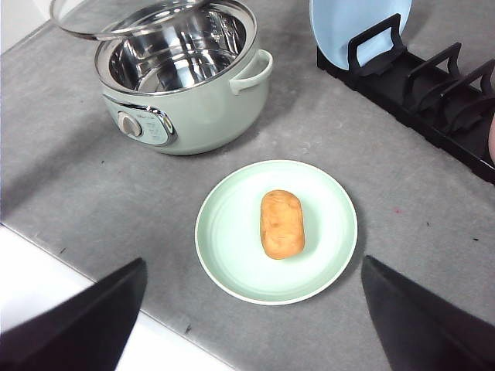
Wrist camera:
(1) which is narrower irl: the green plate at [234, 259] or the handle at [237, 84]?
Solution: the handle
(2) Which way in the image, up or down, should the robot move the black plate rack at [444, 117] to put it at the green plate at [234, 259]?
Solution: down
(3) Which way must the matte oval potato move to reach the black plate rack at [444, 117], left or right?
Solution: right
